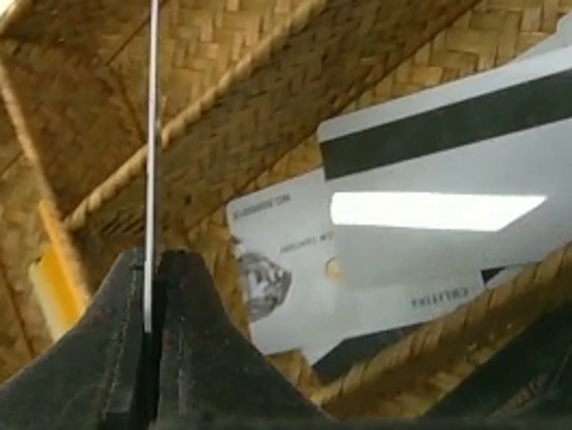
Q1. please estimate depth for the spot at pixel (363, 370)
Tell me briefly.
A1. The depth is 0.199 m.

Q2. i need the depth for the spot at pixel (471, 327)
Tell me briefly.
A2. Approximately 0.193 m.

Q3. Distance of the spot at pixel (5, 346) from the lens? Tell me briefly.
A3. 0.342 m or so.

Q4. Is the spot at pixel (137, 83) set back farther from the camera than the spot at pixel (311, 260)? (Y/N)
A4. Y

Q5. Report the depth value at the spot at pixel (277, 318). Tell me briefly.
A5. About 0.284 m from the camera.

